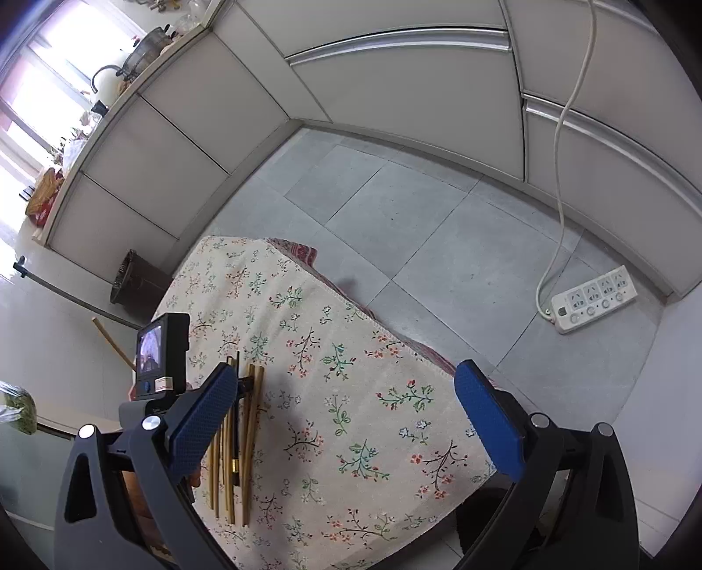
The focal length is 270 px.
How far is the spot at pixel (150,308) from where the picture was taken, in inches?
~38.3 inches
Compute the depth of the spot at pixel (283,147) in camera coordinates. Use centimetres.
~117.4 centimetres
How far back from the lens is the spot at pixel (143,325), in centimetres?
~102.8 centimetres
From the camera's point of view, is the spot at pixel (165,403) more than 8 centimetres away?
Yes
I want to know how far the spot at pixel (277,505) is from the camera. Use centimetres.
~24.1 centimetres
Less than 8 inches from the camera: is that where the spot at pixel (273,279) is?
No
